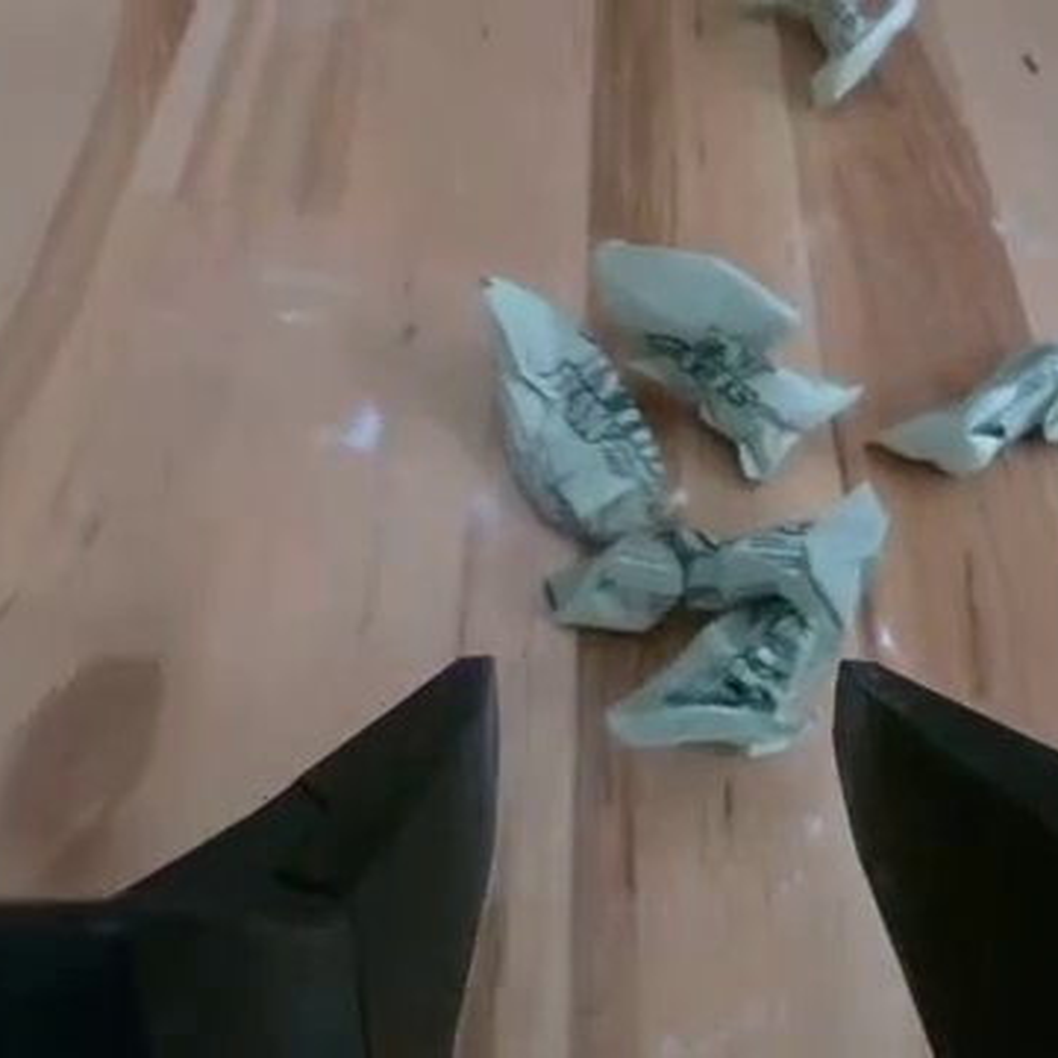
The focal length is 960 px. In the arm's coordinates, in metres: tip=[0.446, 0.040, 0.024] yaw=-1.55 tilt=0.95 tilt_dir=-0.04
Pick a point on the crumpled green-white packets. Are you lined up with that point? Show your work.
Crumpled green-white packets: pixel (603, 451)
Where the gripper would land if lowered vertically: (658, 747)
Gap right in the picture ~ -0.006 m
Gap up in the picture ~ 0.048 m
Picture right, in the arm's axes = (cos(yaw), sin(yaw)) = (cos(-1.55), sin(-1.55)) = (0.021, -1.000)
Picture up, in the arm's axes = (-sin(yaw), cos(yaw)) = (1.000, 0.021)
Move = gap right * picture right + gap up * picture up = -0.006 * (0.021, -1.000) + 0.048 * (1.000, 0.021) = (0.048, 0.007) m
New position = tip + move = (0.446, 0.040) + (0.048, 0.007) = (0.494, 0.047) m
Distance to move = sqrt(0.048**2 + 0.007**2) = 0.049 m
Lined up (within 0.02 m)? 0.049 >= 0.02, so no
